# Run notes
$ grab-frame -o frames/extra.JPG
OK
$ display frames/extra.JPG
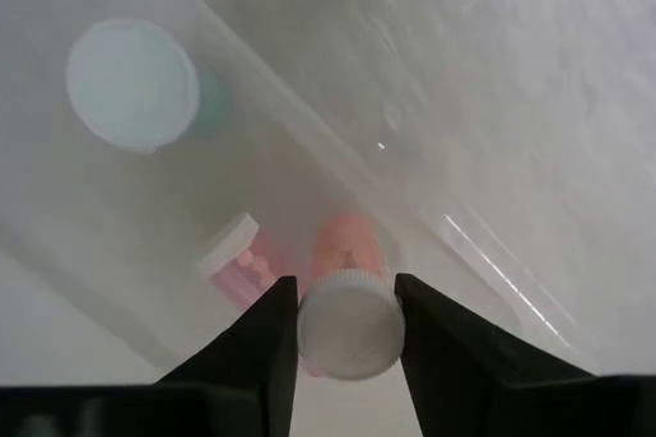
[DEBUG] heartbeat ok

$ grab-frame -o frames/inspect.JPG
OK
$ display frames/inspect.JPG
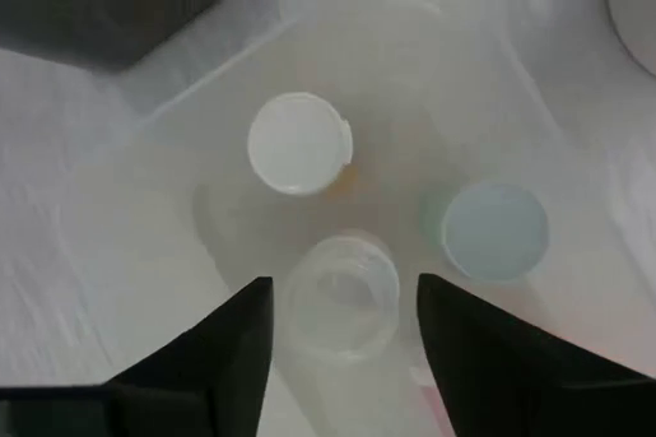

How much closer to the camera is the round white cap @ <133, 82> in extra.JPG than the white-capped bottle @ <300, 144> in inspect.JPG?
21mm
